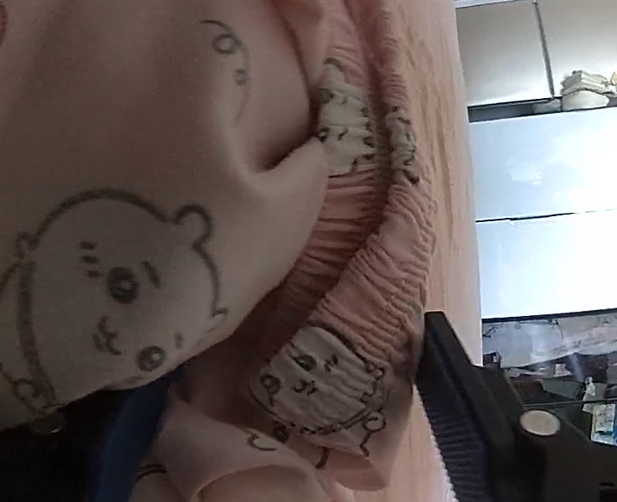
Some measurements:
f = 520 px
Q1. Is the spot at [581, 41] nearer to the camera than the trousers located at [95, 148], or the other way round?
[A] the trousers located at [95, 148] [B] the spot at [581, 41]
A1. [A]

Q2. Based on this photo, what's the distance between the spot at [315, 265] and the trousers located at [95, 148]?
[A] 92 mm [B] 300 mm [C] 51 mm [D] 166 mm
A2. [C]

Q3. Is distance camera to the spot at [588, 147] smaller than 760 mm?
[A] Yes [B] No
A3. [B]

